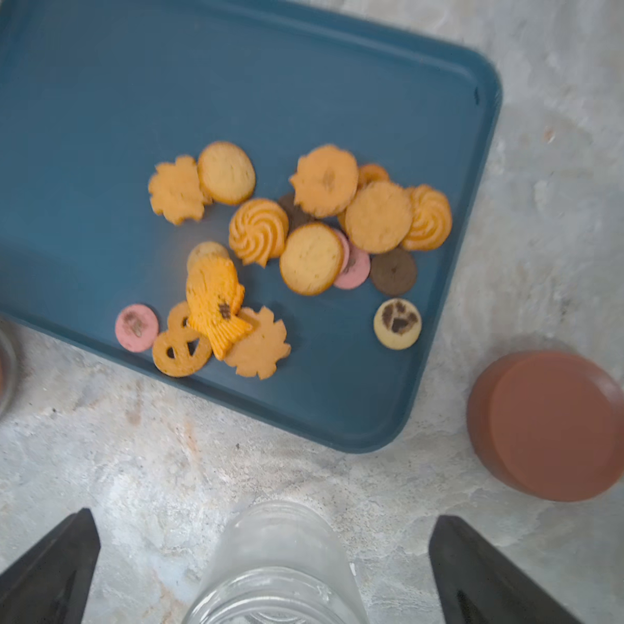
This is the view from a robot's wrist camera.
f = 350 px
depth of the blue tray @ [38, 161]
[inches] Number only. 10.5
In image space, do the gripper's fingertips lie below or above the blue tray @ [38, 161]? below
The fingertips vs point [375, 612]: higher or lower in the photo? higher
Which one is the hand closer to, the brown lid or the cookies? cookies
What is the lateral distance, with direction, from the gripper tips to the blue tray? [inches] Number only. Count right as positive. -6.8
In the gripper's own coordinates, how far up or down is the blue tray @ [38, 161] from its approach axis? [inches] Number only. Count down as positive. -3.0
